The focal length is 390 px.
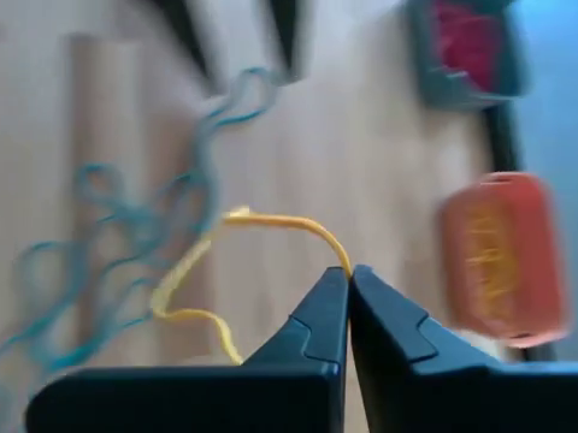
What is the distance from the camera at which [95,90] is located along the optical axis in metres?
0.275

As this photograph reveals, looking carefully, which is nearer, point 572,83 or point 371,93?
point 371,93

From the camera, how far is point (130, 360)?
0.257 meters

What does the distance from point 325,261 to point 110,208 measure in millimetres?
166

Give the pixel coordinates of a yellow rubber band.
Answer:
[272, 220]

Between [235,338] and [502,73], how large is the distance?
1.225ft

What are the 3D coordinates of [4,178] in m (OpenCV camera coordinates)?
(-0.172, -0.023, 0.246)

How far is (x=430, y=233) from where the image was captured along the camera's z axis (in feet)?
1.234

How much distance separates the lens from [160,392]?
0.034m

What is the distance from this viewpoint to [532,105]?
1.888 meters

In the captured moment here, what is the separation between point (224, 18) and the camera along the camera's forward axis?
1.058 feet

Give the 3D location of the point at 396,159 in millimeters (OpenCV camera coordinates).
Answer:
(105, -55, 373)

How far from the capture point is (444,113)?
0.410 m

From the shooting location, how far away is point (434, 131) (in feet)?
1.310

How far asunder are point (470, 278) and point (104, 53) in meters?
0.344

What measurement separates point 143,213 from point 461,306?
28.6 cm

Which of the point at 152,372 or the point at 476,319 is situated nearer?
the point at 152,372

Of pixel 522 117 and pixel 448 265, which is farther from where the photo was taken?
pixel 522 117
